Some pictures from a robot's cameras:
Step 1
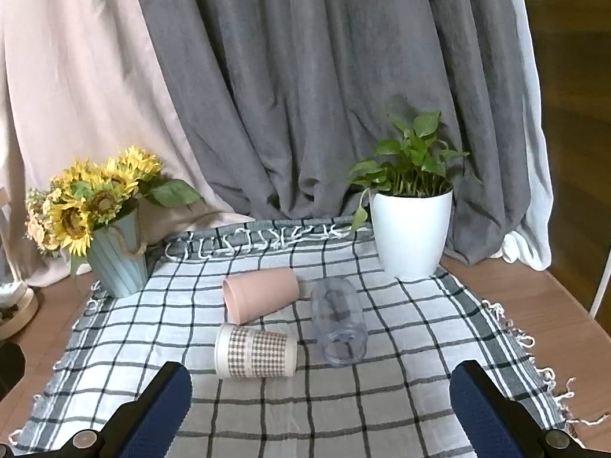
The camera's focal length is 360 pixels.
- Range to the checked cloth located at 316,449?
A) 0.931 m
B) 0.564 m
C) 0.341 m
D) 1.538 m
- C) 0.341 m
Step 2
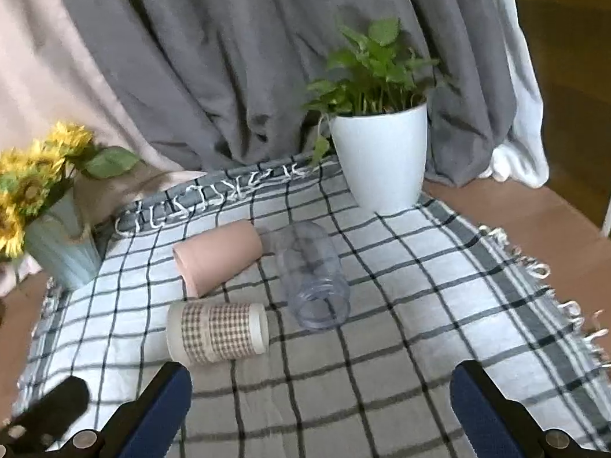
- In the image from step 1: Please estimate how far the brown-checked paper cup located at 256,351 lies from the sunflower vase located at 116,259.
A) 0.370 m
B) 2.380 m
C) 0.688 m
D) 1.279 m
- A) 0.370 m
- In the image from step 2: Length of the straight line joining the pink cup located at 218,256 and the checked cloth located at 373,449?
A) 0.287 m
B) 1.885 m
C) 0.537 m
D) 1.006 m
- A) 0.287 m
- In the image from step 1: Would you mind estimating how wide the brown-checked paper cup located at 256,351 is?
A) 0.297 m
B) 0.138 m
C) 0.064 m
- C) 0.064 m
